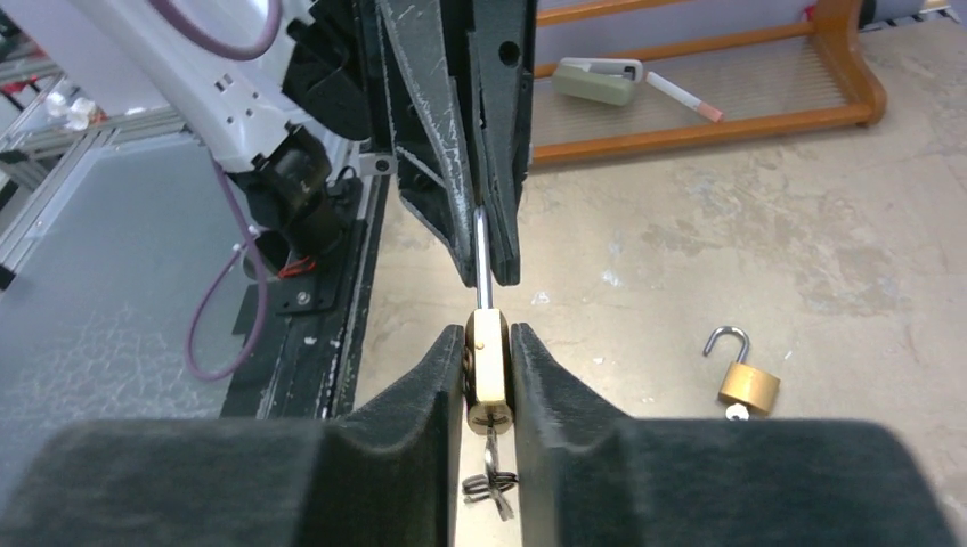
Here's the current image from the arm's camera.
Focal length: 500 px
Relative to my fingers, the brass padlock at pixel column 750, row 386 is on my right.
